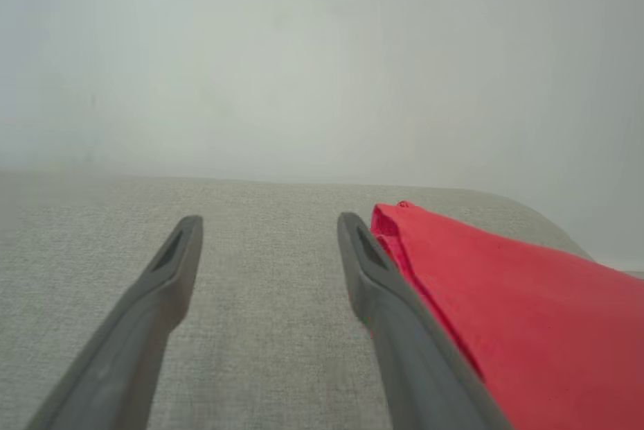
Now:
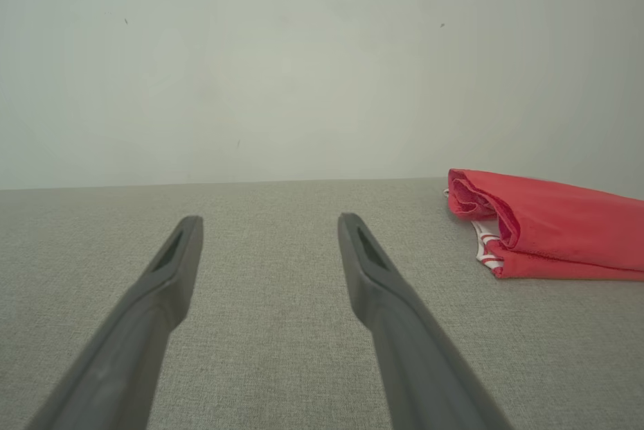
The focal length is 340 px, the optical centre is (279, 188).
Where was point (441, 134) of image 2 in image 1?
[368, 107]
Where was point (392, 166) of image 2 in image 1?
[298, 142]
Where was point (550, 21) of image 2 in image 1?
out of view
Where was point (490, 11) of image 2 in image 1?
out of view
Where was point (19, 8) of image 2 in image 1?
out of view
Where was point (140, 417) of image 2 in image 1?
on the gripper
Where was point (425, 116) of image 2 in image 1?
[350, 78]
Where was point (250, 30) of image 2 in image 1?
out of view
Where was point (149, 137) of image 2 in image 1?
out of view
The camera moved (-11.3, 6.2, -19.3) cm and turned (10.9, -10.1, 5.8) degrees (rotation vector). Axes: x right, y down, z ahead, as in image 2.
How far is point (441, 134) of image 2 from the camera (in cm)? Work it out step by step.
In image 1: (368, 107)
Lens distortion: small
Without the rotation = (368, 107) rotated by (-10.9, 10.1, -5.8) degrees = (426, 158)
Disparity in y = 158 - 134 = 24 px
Pixels from centre = 158 - 188 = -30 px
Depth = (focal length × move down - pixels from centre × move ahead) / disparity = (340 × 6.2 - (-30) × (-19.3)) / 24 = (2108 - 579) / 24 = 1529 / 24 = 63.7 cm
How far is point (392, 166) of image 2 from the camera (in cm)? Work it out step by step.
In image 1: (298, 142)
Lens distortion: small
Without the rotation = (298, 142) rotated by (-10.9, 10.1, -5.8) degrees = (357, 202)
Disparity in y = 202 - 166 = 36 px
Pixels from centre = 202 - 188 = 14 px
Depth = (focal length × move down - pixels from centre × move ahead) / disparity = (340 × 6.2 - 14 × (-19.3)) / 36 = (2108 - (-270.2)) / 36 = 2378.2 / 36 = 66.1 cm
